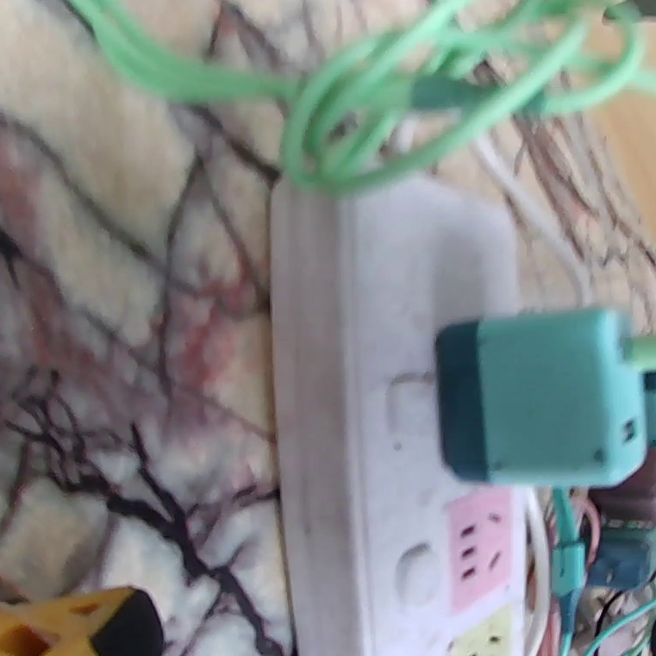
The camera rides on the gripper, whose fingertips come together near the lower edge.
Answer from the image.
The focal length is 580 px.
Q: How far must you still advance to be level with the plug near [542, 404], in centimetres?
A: Roughly 4.3 centimetres ahead of the tips.
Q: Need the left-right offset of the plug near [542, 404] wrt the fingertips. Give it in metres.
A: My estimate is 0.036 metres to the right.
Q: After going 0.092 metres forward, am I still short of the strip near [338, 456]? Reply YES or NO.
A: NO
